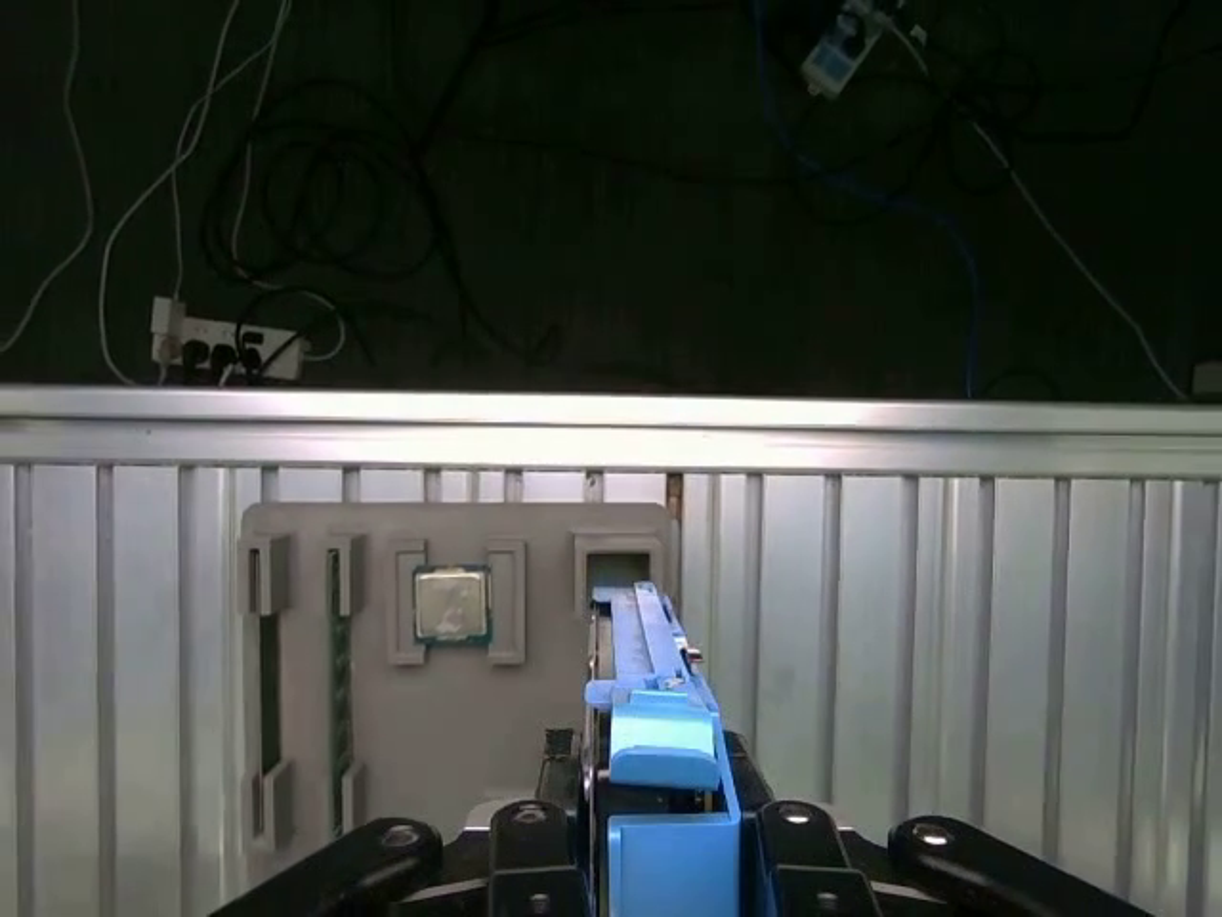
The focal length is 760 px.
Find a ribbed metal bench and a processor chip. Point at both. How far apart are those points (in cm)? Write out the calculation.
Ribbed metal bench: at (955, 610), depth ~ 38.4 cm
Processor chip: at (451, 606), depth ~ 35.2 cm
Difference in the image plane ~ 25.0 cm
Depth difference = 38.4 - 35.2 = 3.2 cm
Distance = sqrt(difference in the image plane**2 + depth difference**2) = sqrt(25.0**2 + 3.2**2) = 25.2 cm
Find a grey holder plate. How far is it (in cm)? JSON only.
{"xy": [363, 767], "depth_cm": 36.3}
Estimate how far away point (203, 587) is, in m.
0.368
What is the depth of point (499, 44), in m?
1.179
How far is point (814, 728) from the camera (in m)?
0.383
